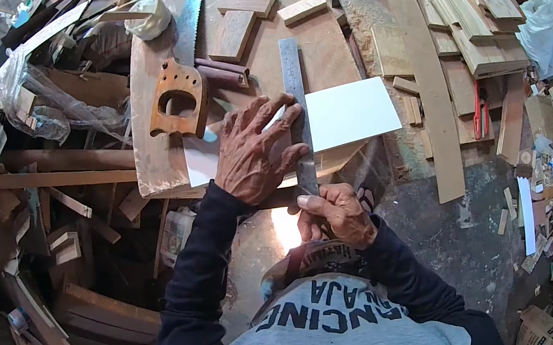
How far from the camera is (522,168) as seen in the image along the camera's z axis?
39.43 inches

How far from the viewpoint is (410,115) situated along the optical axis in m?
0.397

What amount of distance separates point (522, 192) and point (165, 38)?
1869mm

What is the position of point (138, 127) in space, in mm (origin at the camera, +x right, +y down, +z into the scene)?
(-248, -78, 398)

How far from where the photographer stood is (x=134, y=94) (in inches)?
16.10

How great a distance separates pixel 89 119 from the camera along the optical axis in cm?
87.5

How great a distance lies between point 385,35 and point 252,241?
1.202 m

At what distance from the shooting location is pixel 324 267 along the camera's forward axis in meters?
0.433

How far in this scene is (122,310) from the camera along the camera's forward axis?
3.365 feet

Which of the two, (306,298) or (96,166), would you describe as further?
(96,166)

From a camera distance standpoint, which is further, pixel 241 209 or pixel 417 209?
pixel 417 209

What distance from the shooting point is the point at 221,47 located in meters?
0.363

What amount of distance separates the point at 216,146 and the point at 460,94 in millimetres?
436

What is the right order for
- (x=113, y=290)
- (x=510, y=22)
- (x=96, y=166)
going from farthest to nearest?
1. (x=113, y=290)
2. (x=96, y=166)
3. (x=510, y=22)

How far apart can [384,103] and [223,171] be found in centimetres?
23.5

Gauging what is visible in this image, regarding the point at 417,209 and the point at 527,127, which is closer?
the point at 527,127

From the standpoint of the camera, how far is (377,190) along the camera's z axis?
4.082 ft

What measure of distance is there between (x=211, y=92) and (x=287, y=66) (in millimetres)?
126

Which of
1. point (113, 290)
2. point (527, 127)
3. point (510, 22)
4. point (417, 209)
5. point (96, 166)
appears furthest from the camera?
point (113, 290)

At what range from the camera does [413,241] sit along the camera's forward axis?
1.189 meters

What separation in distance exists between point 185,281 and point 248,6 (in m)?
0.437

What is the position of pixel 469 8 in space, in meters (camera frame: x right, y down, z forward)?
(0.343, -0.297, 0.282)

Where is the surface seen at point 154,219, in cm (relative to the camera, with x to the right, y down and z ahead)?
(-83.1, 32.1, 155.8)
